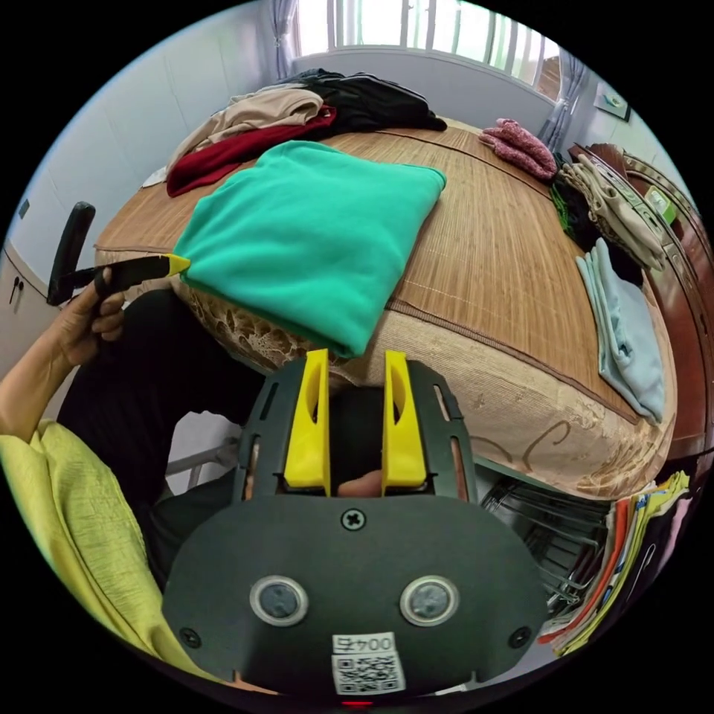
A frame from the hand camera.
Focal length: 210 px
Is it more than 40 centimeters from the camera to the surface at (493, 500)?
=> Yes.
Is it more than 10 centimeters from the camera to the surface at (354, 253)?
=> Yes.
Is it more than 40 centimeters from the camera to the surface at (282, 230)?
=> No.
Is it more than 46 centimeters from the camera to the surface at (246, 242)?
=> No.
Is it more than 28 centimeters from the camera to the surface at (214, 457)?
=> Yes.
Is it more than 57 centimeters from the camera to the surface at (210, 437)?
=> Yes.
